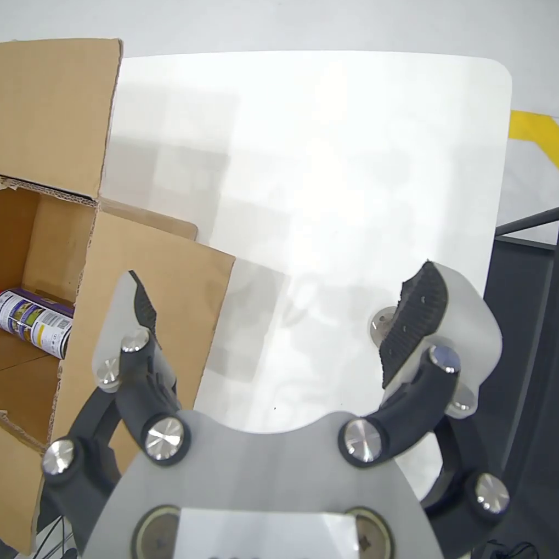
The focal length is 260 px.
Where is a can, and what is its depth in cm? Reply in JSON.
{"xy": [32, 320], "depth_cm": 33.4}
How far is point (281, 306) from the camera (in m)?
0.331
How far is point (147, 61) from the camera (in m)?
0.382
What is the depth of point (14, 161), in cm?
21.7
